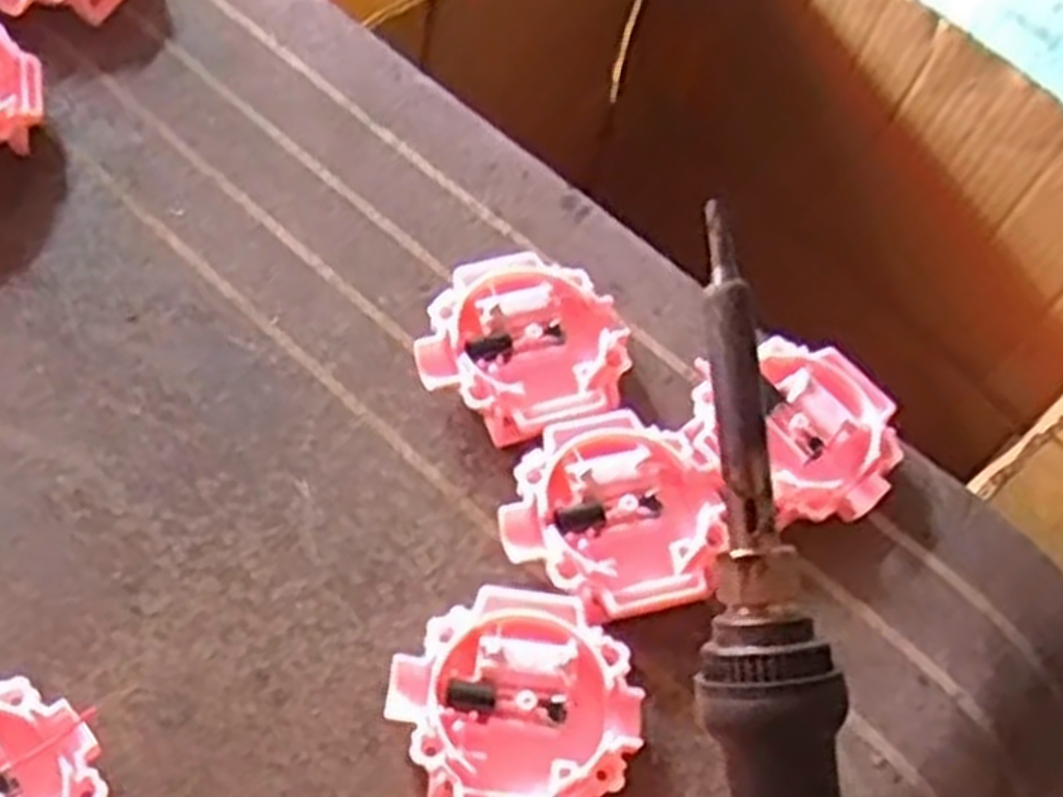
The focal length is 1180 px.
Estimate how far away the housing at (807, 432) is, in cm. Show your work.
Endpoints: (681, 430), (896, 432)
Real size ~ 5.6 cm
Apparent size = sqrt((896 - 681)**2 + (432 - 430)**2) = 215 px
Distance from the camera = focal length * real size / apparent size = 1180 * 5.6 / 215 = 30.7 cm
